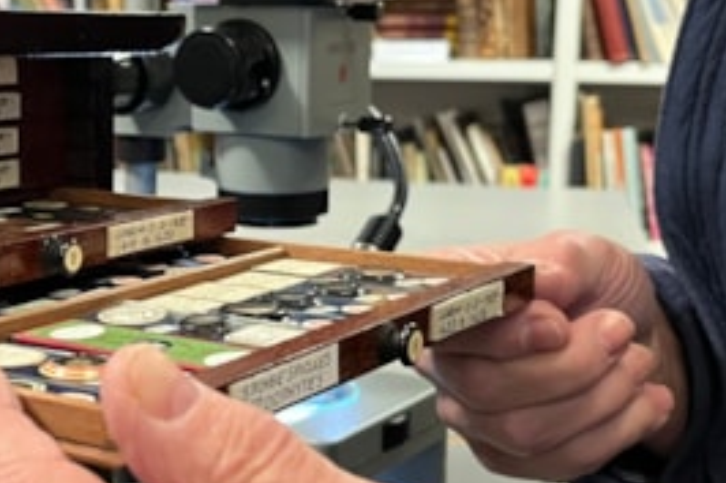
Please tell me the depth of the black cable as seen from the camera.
113.5 cm
